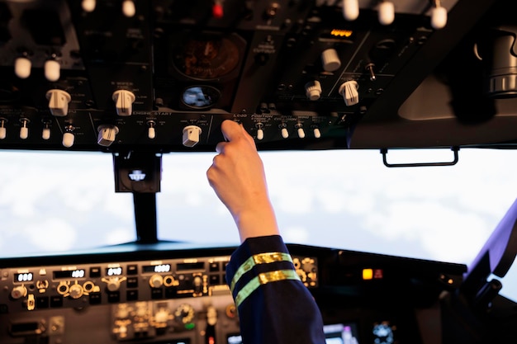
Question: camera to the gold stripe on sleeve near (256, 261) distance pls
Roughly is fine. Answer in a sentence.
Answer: The gold stripe on sleeve near (256, 261) sits 0.90 m from the camera.

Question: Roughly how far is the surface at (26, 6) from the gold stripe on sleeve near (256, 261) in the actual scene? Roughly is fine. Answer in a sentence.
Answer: A straight line from the surface at (26, 6) to the gold stripe on sleeve near (256, 261) would be 0.44 m long.

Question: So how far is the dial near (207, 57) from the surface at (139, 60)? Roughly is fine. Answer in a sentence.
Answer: Measured in 3D, the distance from the dial near (207, 57) to the surface at (139, 60) is 0.10 m.

